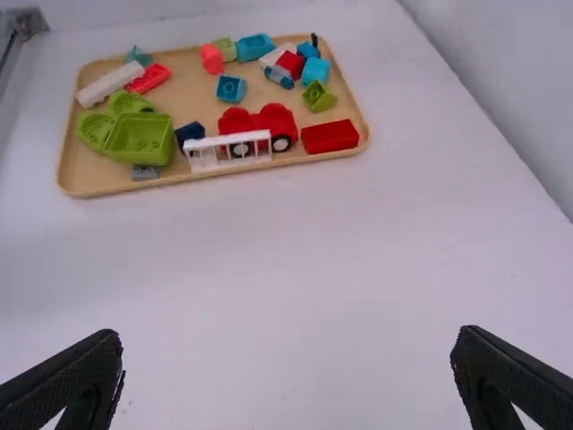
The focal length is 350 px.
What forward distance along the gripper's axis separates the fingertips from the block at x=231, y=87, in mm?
440 millimetres along the approach axis.
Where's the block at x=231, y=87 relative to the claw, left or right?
Looks like left.
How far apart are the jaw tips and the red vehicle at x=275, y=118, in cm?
Close to 37.0 centimetres.
